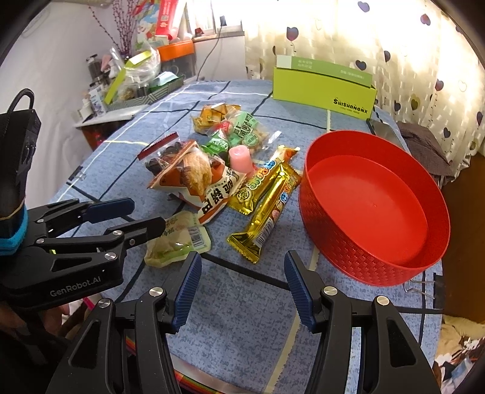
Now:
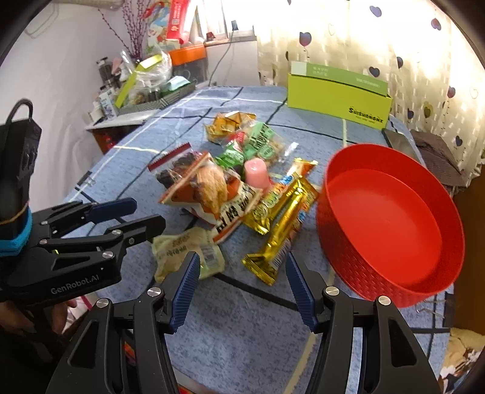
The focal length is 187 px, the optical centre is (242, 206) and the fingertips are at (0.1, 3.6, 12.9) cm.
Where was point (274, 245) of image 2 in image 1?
[257, 224]
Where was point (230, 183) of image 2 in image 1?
[214, 167]
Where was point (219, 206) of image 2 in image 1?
[204, 188]
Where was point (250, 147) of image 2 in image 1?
[235, 135]
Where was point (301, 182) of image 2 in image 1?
[283, 167]
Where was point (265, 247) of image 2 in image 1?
[249, 226]
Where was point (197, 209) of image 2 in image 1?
[184, 193]
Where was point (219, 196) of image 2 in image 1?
[204, 178]
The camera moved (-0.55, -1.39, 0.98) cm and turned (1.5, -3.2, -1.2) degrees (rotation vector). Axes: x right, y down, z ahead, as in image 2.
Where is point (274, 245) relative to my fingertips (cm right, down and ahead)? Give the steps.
Same point in image 1: (257, 224)
Lens distortion: too large to triangulate
Depth by eye ≈ 16.9 cm
Right of the camera ≈ 3.0 cm
Down from the camera ≈ 3.7 cm
From the fingertips = (right, down, depth) − fingertips = (3.0, 3.7, 16.9) − (0.1, 3.6, 12.9) = (2.9, 0.1, 4.0) cm
Would closing now pinch that exact spot? no
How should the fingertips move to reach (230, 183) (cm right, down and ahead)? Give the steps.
Same point in image 1: (214, 167)
Lens distortion: too large to triangulate
Depth by eye ≈ 19.1 cm
Right of the camera = (x − centre x) × depth ÷ focal length = (230 − 242) × 19.1 ÷ 187 = -1.2 cm
Down from the camera = (y − centre y) × depth ÷ focal length = (183 − 206) × 19.1 ÷ 187 = -2.3 cm
From the fingertips = (right, down, depth) − fingertips = (-1.2, -2.3, 19.1) − (0.1, 3.6, 12.9) = (-1.3, -5.9, 6.2) cm
Would closing now pinch that exact spot? no
